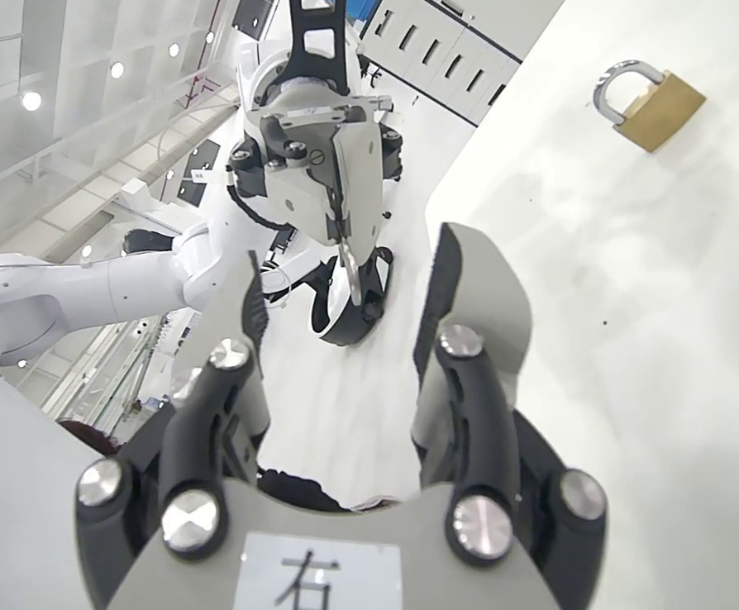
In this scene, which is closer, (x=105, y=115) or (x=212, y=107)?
(x=105, y=115)

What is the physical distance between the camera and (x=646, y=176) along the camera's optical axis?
26.6cm

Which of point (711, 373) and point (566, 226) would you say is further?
point (566, 226)

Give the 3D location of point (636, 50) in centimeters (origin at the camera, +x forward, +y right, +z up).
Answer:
(31.4, 22.0, 20.6)

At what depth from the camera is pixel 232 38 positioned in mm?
5174

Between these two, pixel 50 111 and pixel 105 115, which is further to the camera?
pixel 105 115

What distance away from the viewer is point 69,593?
0.302 metres

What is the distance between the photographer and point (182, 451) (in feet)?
0.222

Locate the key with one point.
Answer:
[352, 266]

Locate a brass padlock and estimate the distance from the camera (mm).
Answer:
(650, 105), 248 mm

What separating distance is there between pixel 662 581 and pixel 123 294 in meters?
0.541

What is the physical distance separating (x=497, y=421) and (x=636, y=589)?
177mm

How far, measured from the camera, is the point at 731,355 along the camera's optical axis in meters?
0.187

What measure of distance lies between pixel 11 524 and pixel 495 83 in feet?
7.590

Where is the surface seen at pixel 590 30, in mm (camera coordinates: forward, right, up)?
(381, 225, 273)

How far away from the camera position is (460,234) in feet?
0.350

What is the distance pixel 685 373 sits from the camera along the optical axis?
20.3cm

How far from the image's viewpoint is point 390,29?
1797 millimetres

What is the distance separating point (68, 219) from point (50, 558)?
540.1 centimetres
